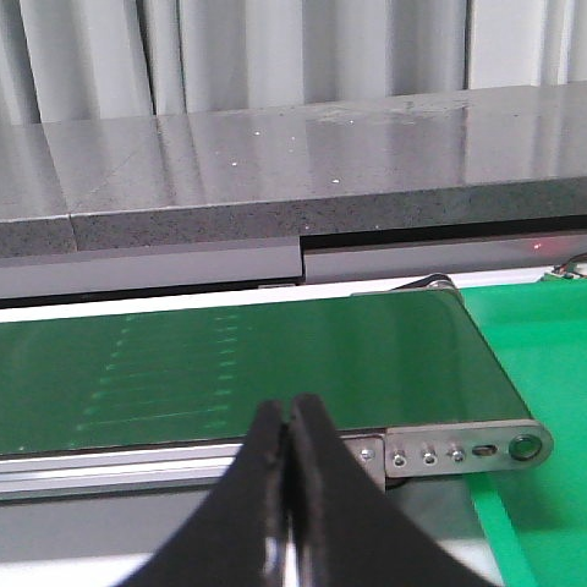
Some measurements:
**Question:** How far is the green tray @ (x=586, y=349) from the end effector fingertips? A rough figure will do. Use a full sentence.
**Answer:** The distance from the fingertips to the green tray @ (x=586, y=349) is 0.42 meters.

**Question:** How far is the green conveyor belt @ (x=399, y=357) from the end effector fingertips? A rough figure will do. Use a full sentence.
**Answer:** The distance from the fingertips to the green conveyor belt @ (x=399, y=357) is 0.25 meters.

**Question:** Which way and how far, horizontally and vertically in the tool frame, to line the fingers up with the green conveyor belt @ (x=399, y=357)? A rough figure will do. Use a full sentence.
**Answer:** The alignment correction needed for the green conveyor belt @ (x=399, y=357) in gripper coordinates is 0.06 meters to the right and 0.10 meters down.

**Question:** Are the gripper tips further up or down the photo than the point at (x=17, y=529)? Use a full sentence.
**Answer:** In the photo, the gripper tips appear further up.

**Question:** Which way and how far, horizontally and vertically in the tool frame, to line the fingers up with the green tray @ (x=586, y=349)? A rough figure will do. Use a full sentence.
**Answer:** The in-plane displacement from the gripper axis to the green tray @ (x=586, y=349) amounts to 0.23 meters to the right and 0.14 meters down.

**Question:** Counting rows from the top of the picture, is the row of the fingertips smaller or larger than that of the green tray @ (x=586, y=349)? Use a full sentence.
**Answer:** The row number is larger for the fingertips.

